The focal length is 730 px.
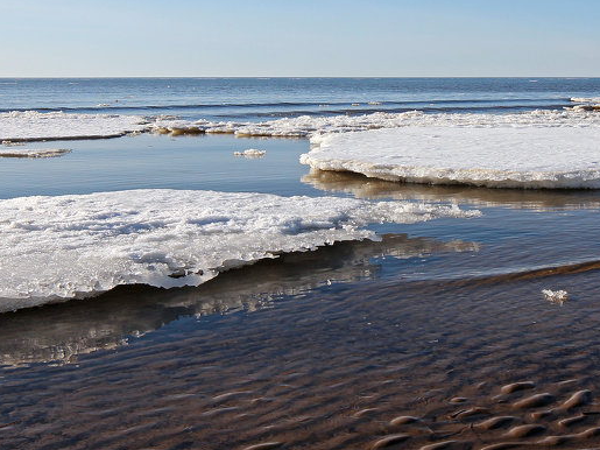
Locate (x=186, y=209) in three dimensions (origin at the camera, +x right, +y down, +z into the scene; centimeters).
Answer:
(-175, -29, 1241)

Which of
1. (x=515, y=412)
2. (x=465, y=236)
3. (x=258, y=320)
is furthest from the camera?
(x=465, y=236)

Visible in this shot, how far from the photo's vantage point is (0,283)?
8791mm

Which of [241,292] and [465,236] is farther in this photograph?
[465,236]

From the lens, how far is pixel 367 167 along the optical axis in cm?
1777

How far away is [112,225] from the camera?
1134cm

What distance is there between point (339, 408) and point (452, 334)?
1.80 m

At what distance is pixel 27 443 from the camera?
18.0 feet

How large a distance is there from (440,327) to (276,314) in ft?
5.90

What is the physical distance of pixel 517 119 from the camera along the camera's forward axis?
33335mm

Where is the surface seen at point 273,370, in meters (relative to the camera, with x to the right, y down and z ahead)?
(-0.18, 1.19, 6.47)

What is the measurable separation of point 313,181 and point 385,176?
191cm

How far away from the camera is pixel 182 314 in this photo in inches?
326

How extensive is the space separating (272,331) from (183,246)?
3079 mm

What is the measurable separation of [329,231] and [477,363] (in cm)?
516

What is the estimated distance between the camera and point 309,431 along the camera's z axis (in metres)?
5.29

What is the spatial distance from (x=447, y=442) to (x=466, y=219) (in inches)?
318

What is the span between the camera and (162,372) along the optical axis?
6.62 meters

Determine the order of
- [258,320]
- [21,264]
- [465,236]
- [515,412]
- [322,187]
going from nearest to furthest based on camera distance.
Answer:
[515,412], [258,320], [21,264], [465,236], [322,187]

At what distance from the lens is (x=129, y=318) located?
8231 millimetres

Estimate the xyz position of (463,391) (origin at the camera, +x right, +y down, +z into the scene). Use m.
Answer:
(1.27, 1.27, 5.71)

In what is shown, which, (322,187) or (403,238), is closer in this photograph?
(403,238)

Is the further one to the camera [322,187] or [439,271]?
[322,187]
